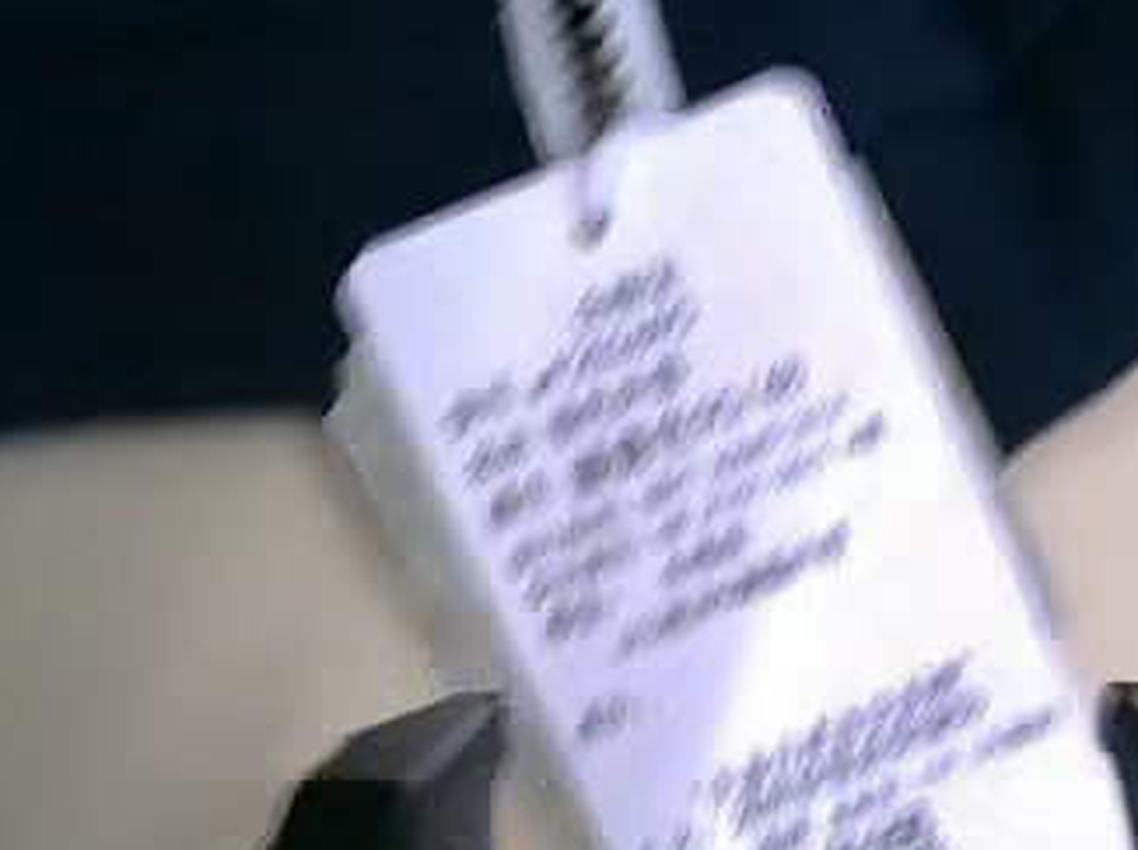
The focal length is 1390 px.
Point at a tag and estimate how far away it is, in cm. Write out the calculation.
Pixel: (751, 578)
Opposite edges: (538, 719), (995, 497)
Size in the image = sqrt((995 - 538)^2 + (719 - 497)^2) = 508 px
Real size: about 4.7 cm
Distance from the camera = focal length * real size / size in the image = 1390 * 4.7 / 508 = 12.9 cm
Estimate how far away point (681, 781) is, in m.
0.126
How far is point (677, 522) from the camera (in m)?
0.123
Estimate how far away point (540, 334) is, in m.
0.120
